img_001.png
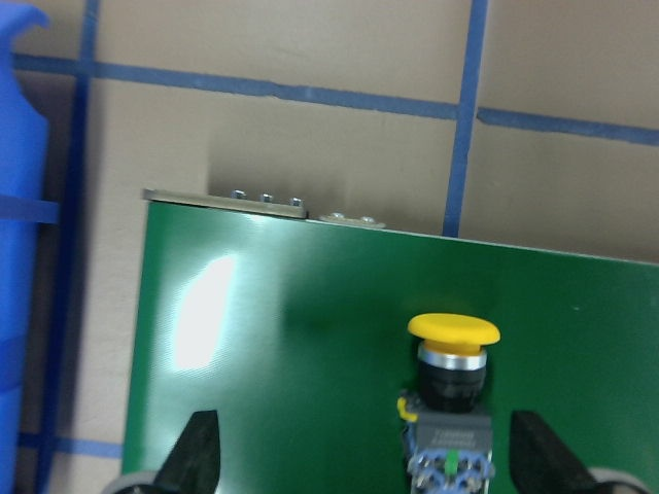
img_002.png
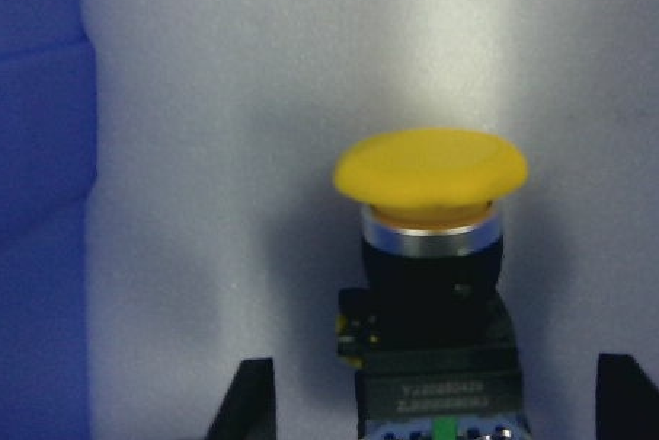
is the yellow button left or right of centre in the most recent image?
Right
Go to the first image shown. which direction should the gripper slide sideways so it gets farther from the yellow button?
Left
